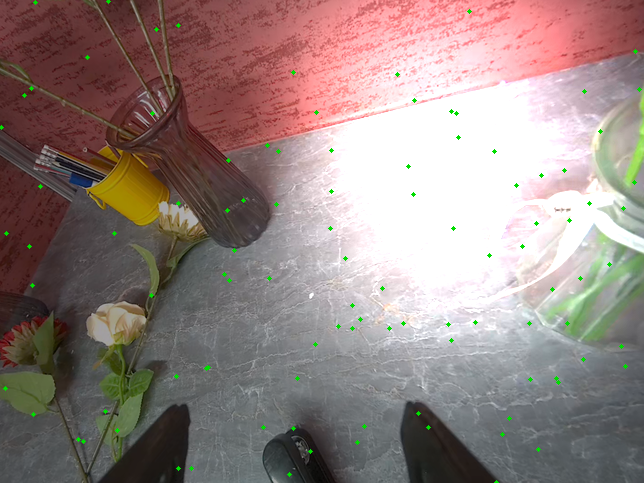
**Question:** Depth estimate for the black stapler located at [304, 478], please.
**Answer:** approx. 25.5 cm

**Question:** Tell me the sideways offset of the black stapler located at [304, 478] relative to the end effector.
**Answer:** 1.0 cm to the right

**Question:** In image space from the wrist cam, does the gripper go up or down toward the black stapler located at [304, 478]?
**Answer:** down

